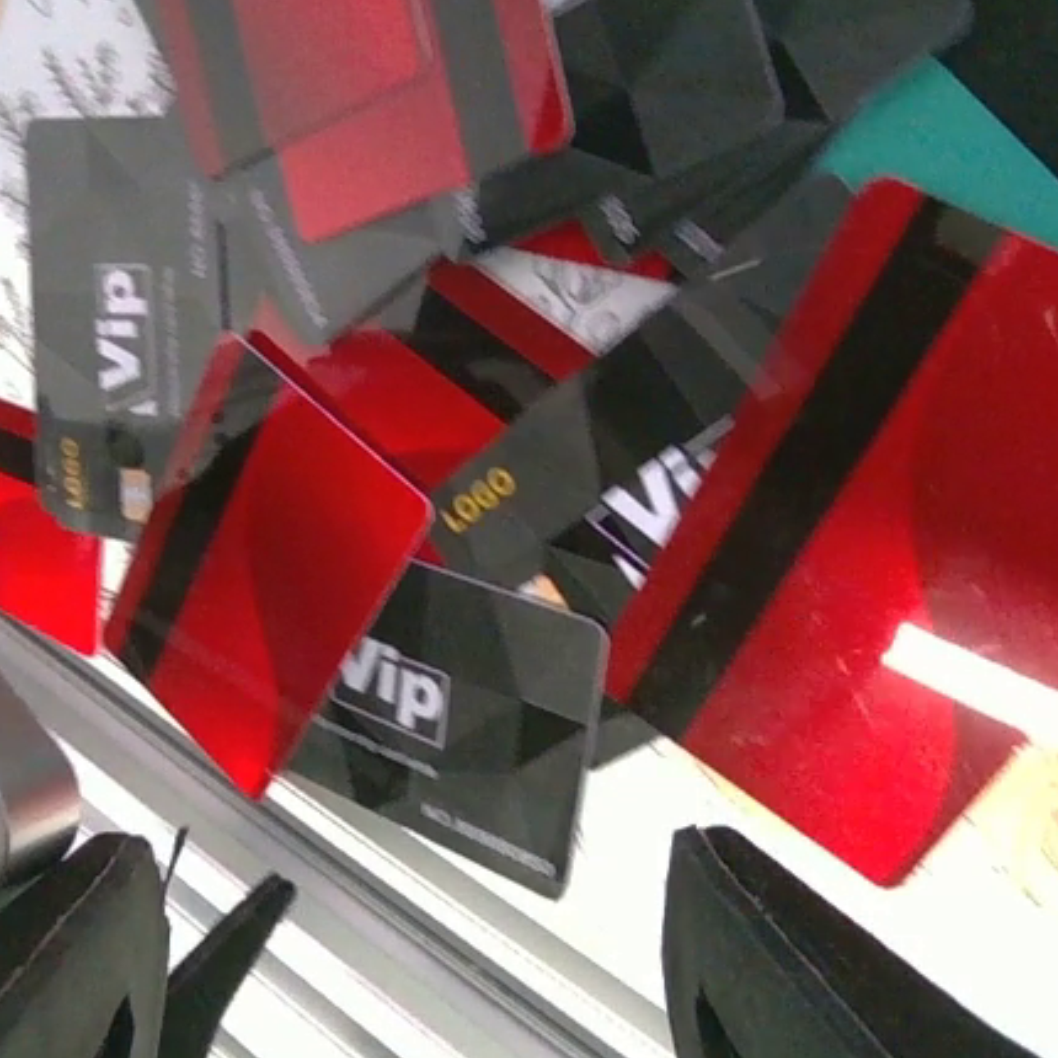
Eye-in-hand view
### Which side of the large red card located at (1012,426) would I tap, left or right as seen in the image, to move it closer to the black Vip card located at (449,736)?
Right

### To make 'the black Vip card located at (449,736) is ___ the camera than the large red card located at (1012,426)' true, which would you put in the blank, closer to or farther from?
Farther from

